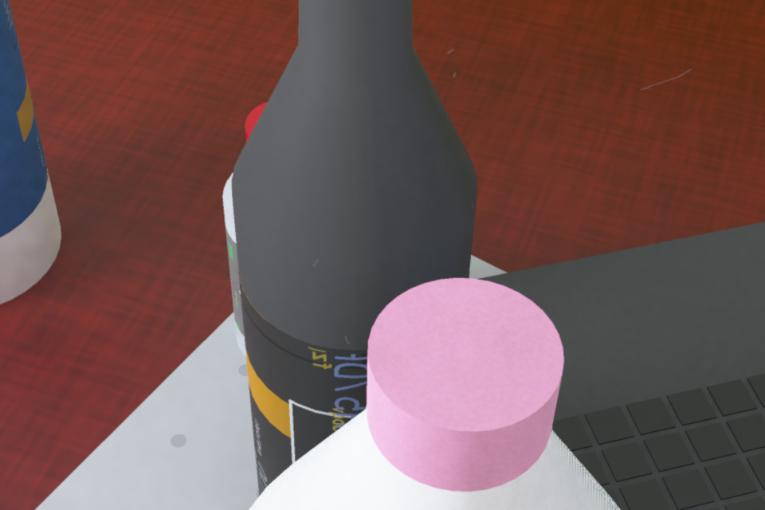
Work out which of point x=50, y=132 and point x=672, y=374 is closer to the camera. Point x=672, y=374
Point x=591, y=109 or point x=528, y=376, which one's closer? Point x=528, y=376
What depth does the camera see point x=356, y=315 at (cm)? 39.5 centimetres
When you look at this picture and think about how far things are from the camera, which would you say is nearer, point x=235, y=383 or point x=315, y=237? Point x=315, y=237
